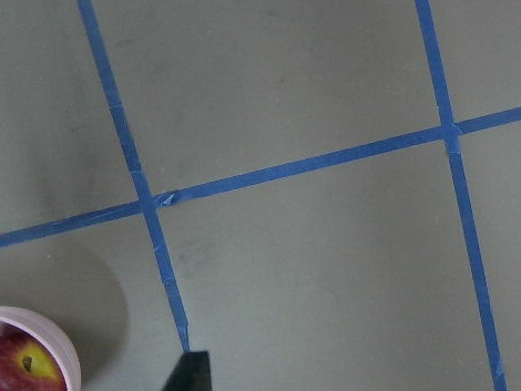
Question: tell me up or down in the wrist image to point at the apple
Answer in a sentence.
Answer: In this camera frame, the fingers aim at the apple once they move down.

Question: At what distance from the camera does the apple appear, in centimetres? Answer in a sentence.
Answer: The camera's distance to the apple comes out to 34.2 cm.

Question: How far must the arm move sideways so the gripper is aligned with the apple, in centimetres? Answer in a sentence.
Answer: The lateral shift required before the jaws line up with the apple is 22.0 cm left.

